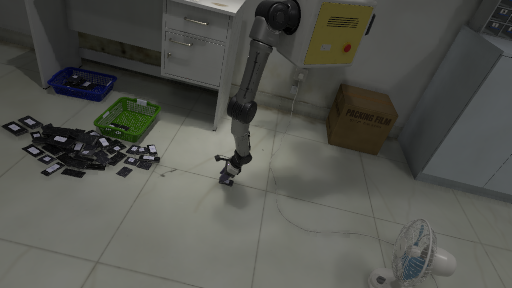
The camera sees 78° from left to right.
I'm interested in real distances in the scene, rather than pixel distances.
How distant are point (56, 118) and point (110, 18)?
0.718m

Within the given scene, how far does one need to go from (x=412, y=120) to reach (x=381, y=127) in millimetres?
381

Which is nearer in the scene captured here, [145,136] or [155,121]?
[145,136]

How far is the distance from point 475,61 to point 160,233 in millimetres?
1855

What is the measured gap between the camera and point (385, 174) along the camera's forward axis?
6.721ft

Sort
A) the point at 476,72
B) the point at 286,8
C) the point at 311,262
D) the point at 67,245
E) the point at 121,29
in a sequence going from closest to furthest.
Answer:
the point at 286,8 < the point at 67,245 < the point at 311,262 < the point at 476,72 < the point at 121,29

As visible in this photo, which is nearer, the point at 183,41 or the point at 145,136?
the point at 183,41

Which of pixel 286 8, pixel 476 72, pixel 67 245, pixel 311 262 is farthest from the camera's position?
pixel 476 72

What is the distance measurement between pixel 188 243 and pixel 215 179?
0.420m

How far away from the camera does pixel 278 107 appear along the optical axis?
2436 mm

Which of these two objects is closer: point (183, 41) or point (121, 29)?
point (183, 41)

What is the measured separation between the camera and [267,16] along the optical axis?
1.130 metres

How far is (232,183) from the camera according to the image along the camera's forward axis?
168.7 centimetres

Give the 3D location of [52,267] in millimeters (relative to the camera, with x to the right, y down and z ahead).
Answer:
(-744, 451, 1161)

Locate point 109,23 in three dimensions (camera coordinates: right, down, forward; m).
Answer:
(-0.943, -0.776, 2.045)

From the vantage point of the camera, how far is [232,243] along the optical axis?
4.592 feet

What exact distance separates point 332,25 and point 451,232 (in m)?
1.339

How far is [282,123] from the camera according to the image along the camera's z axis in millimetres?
2290

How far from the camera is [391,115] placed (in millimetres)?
2012

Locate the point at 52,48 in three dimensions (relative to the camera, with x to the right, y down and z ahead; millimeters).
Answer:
(-1279, -600, 1997)

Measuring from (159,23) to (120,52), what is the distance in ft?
1.773

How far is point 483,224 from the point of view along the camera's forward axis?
1851mm

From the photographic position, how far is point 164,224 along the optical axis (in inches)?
55.35
